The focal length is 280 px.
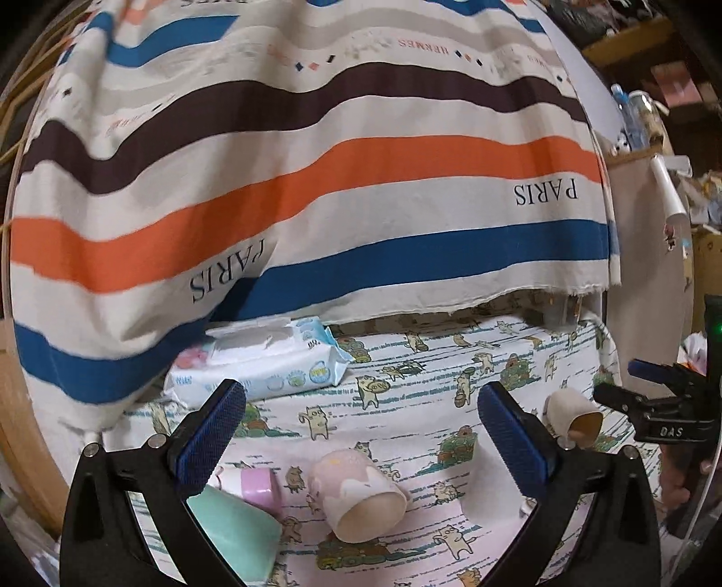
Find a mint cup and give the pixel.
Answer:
(238,537)

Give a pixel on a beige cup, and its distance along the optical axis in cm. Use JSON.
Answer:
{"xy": [573, 417], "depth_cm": 28.4}

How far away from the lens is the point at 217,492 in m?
0.194

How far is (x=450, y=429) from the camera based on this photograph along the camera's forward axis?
1.149ft

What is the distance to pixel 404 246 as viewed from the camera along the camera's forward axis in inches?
14.64

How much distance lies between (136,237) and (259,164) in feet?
0.551

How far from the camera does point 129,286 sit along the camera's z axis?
0.205 meters

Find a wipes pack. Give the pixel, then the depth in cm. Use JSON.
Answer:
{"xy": [261, 356], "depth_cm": 28.4}

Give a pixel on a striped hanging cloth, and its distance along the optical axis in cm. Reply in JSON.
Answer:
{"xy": [315, 180], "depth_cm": 32.7}

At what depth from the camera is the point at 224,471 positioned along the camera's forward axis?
0.832ft

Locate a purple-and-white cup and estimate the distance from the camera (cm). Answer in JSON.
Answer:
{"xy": [253, 483], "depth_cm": 24.7}

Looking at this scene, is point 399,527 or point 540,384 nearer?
point 399,527

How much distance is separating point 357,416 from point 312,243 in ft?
0.714

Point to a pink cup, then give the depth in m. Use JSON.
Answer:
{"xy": [356, 499], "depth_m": 0.209}

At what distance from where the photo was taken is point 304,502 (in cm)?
28.5

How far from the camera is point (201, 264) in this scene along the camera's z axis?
0.258 m

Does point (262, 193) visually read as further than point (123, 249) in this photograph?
Yes

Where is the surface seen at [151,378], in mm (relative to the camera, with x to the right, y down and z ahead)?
(-249, 92, 255)

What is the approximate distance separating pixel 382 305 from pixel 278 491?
11.45 inches

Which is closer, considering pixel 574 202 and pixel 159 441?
pixel 159 441

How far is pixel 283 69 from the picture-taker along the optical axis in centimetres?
26.6

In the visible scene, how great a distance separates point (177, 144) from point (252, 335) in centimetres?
23.2

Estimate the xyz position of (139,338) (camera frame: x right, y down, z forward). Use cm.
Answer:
(-23.4, 3.9, 22.6)
